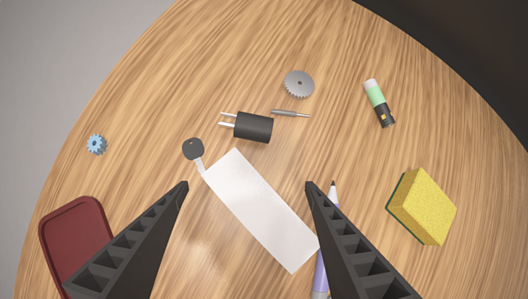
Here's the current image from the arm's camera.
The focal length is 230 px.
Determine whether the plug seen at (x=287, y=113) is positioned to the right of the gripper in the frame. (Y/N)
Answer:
Y
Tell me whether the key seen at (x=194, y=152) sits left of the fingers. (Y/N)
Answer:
Y
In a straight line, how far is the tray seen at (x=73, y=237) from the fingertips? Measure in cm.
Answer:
24.2
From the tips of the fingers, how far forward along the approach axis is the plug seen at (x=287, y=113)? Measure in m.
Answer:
0.136
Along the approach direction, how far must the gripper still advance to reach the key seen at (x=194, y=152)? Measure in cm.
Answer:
9.9
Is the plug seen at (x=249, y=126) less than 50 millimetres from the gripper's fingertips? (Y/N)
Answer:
N
